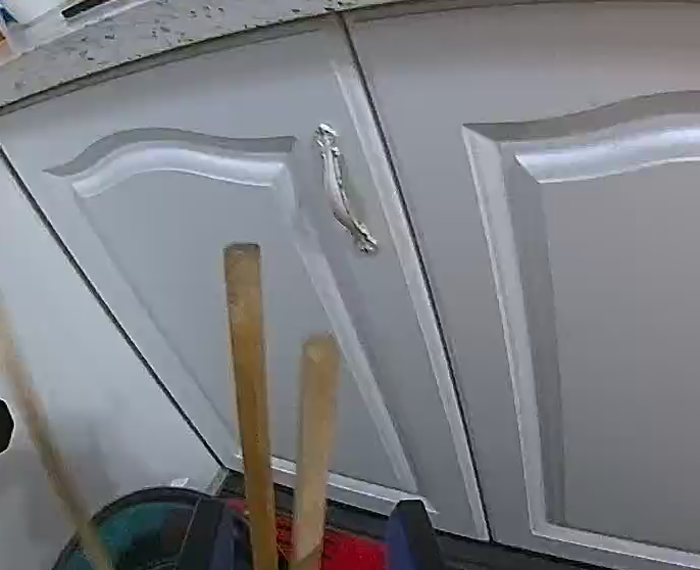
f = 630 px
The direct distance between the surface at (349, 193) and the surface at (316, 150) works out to 4.0 cm.
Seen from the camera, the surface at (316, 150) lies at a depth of 44.2 cm.
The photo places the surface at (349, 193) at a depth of 45.6 cm.
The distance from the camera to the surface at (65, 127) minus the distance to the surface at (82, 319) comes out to -19.8 cm.
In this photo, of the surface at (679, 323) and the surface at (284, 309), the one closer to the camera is the surface at (679, 323).
